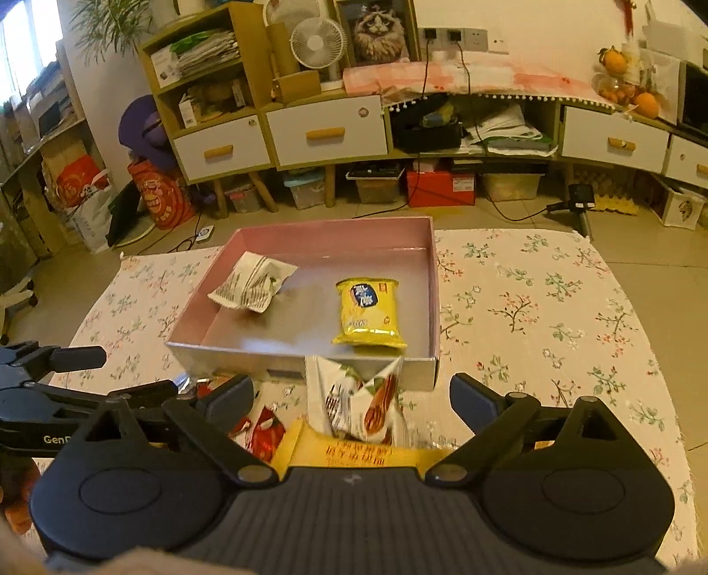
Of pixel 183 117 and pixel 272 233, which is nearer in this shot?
pixel 272 233

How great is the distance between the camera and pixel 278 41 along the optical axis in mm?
810

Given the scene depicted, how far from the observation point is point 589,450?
2.09 inches

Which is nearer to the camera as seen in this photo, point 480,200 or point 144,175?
point 480,200

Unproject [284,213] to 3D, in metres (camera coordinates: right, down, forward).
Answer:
(-0.246, -0.326, 1.183)

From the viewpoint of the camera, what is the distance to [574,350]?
0.26 meters

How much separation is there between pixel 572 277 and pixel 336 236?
0.962 feet

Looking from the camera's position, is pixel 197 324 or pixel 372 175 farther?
pixel 372 175

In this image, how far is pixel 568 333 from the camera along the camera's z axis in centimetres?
27.3

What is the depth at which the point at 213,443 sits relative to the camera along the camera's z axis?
2.54 inches

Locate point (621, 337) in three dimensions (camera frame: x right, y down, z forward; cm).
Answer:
(27.8, 3.7, 25.2)

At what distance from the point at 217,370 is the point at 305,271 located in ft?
0.54

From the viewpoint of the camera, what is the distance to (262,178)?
1.13 m

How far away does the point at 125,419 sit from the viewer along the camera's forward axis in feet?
0.21

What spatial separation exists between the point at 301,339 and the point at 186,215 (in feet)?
4.17

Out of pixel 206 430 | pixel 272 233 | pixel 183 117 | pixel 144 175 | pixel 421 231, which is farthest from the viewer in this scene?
pixel 144 175

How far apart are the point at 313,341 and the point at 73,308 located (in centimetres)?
140.5

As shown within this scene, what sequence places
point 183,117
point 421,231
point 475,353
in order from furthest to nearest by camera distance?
point 183,117 → point 421,231 → point 475,353

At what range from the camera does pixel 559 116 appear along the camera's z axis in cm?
74.2

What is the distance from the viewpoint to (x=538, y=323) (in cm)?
28.9

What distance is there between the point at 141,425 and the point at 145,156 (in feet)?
4.63

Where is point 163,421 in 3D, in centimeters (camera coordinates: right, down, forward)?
(-5.1, 3.2, 7.4)

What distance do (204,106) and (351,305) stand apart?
112.1cm
